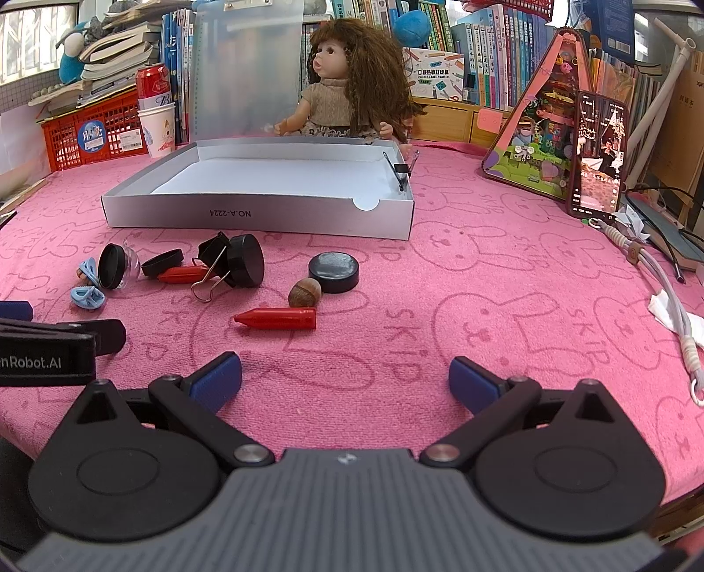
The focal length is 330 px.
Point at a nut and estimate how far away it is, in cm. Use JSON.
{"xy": [305, 291], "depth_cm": 18.9}
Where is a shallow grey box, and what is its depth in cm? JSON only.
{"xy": [260, 216], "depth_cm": 25.9}
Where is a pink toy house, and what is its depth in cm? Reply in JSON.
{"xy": [550, 128], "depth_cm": 35.4}
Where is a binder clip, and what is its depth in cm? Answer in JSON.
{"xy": [399, 170], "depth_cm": 31.4}
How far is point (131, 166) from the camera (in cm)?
47.8
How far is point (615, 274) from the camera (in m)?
0.24
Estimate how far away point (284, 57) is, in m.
0.50
